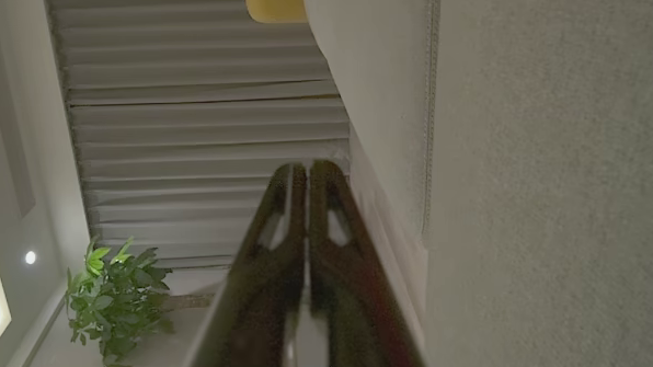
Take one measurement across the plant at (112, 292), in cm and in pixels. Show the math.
Actual size ≈ 64.7 cm
Edges: (85, 259), (147, 333)
Size in the image = √((147 − 85)² + (333 − 259)²) = 97 px
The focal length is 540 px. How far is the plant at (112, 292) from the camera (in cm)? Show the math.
Distance = focal length × actual size / size in the image = 540 × 64.7 / 97 = 360.2 cm
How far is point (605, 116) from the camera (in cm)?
18.3
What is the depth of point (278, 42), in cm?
376.1
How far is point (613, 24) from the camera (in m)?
0.177
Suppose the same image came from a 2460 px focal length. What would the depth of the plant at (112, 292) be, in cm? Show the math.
Distance = focal length × actual size / size in the image = 2460 × 64.7 / 97 = 1640.8 cm
